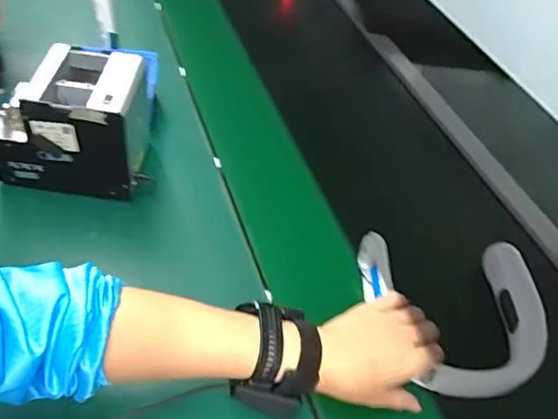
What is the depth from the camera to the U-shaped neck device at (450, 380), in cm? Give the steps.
Edge pixels: (365, 300), (542, 300)
Physical size across the view: about 21.3 cm
Apparent size = 542 - 365 = 177 px
Focal length: about 520 px
Distance = focal length * physical size / apparent size = 520 * 21.3 / 177 = 62.6 cm
